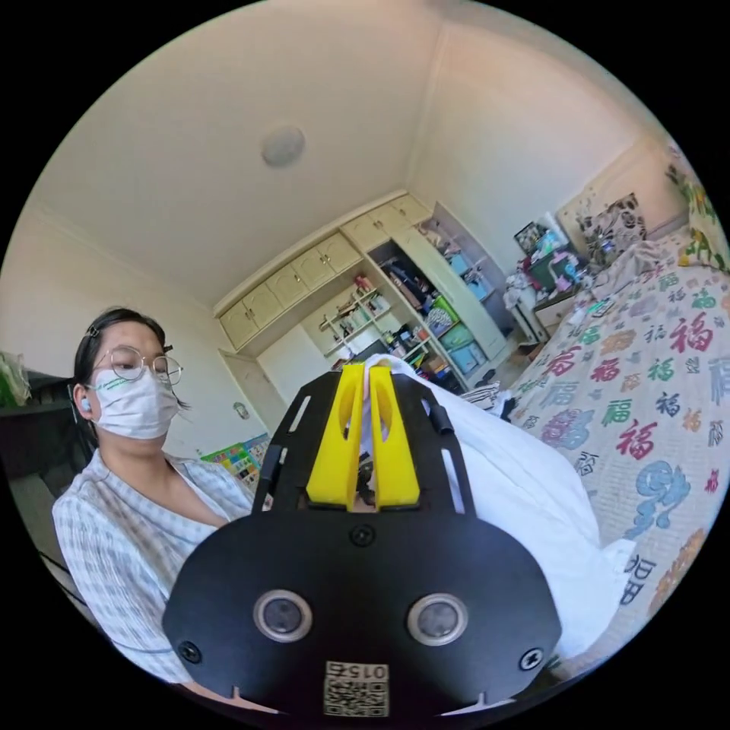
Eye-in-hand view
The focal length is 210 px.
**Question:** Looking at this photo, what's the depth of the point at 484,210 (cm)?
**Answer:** About 174.8 cm from the camera.

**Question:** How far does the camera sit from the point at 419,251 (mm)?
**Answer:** Somewhere near 2392 mm.

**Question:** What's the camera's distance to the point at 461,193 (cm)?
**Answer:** That's 181.8 cm.

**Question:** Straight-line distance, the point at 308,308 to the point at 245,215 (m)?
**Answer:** About 1.367 m.

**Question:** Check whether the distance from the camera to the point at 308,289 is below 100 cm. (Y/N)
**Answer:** N.

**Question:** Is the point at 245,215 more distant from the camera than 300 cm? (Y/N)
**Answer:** N.

